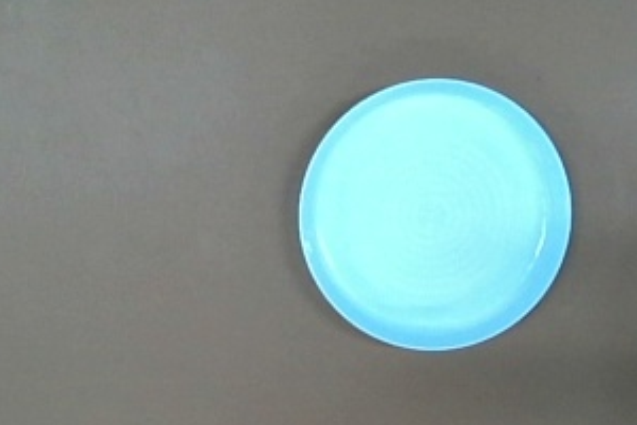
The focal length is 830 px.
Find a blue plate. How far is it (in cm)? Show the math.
Pixel: (438, 215)
Opposite edges: (298, 215), (572, 215)
Size in pixels = 572 - 298 = 274 px
Real size: about 18.8 cm
Depth = focal length * real size / size in pixels = 830 * 18.8 / 274 = 56.9 cm
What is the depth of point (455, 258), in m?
0.578
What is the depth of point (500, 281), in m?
0.577
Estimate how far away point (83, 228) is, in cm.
58.7
